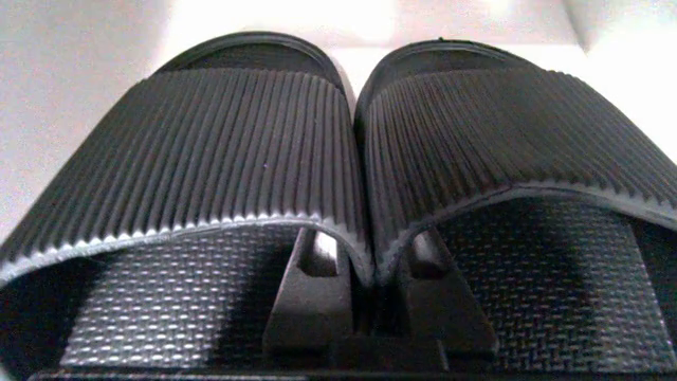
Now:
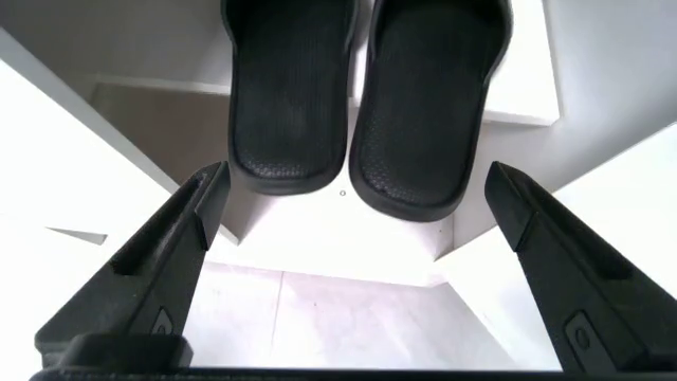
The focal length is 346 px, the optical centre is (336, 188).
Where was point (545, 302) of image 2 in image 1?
on the gripper
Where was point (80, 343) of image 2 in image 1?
on the gripper
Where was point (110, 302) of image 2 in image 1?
on the gripper
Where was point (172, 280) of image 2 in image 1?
on the gripper
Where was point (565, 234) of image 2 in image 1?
on the gripper
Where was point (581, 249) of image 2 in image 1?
on the gripper
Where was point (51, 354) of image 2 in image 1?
on the gripper
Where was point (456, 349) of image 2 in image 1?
out of view
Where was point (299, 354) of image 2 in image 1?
out of view
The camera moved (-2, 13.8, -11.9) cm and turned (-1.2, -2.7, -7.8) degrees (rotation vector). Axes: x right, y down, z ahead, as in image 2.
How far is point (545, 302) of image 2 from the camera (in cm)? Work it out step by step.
In image 1: it moves with the camera, so can't triangulate
Depth ≈ 9.7 cm
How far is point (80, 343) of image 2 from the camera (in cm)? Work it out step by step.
In image 1: it moves with the camera, so can't triangulate
Depth ≈ 6.2 cm
